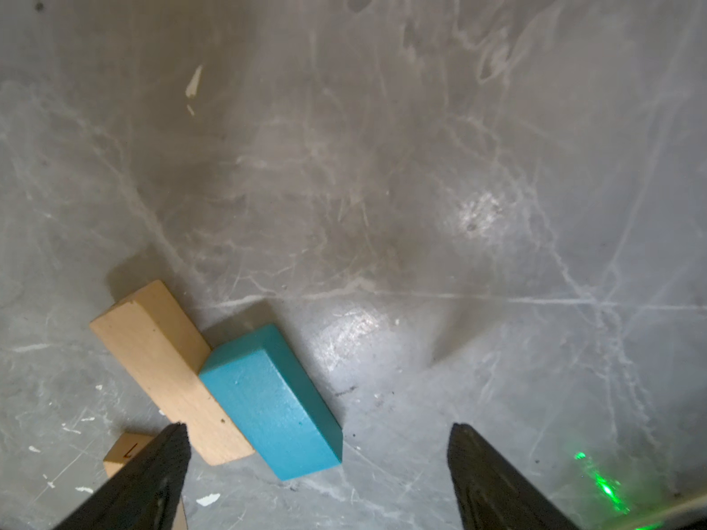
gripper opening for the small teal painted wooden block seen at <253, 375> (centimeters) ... 3.4
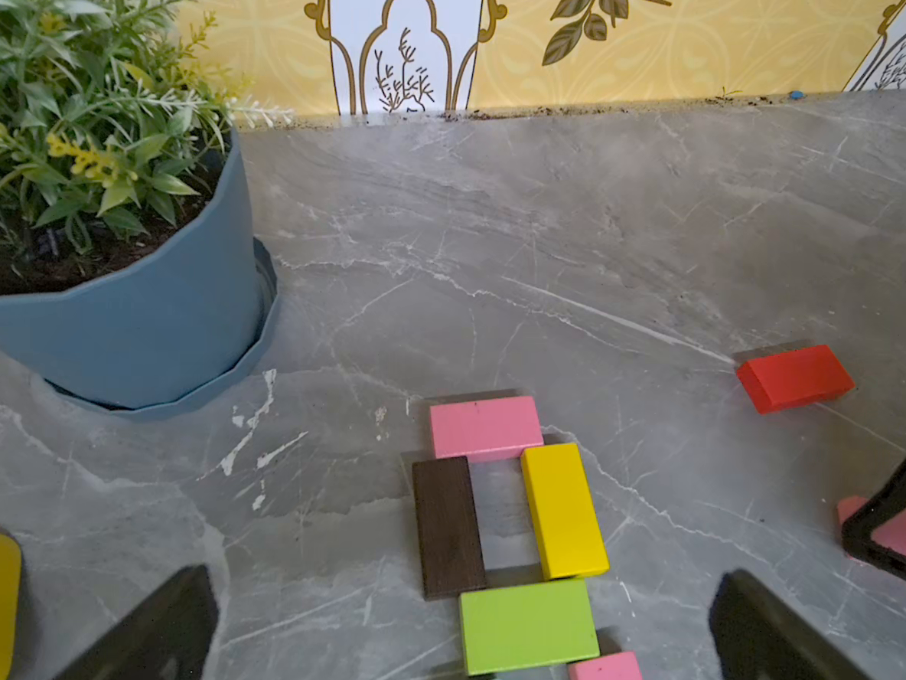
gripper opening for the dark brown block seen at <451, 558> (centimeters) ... 2.9
